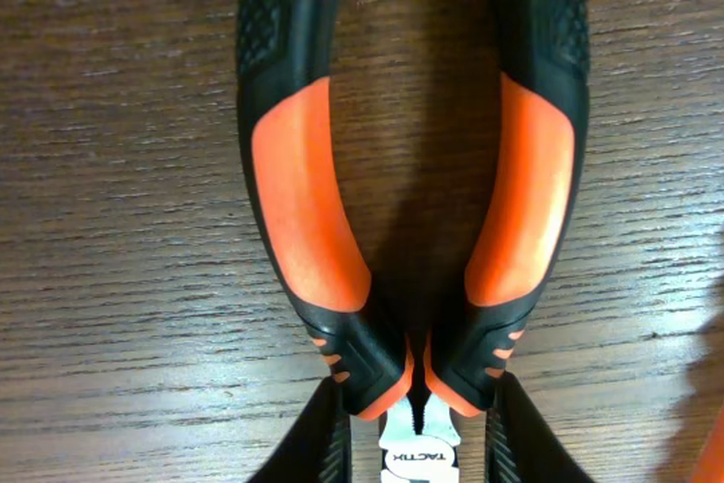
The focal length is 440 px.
**Question:** What movement along the gripper's own three axes takes its tips to the pliers, in centimeters?
**Answer:** left by 1.8 / up by 7.2 / back by 0.5

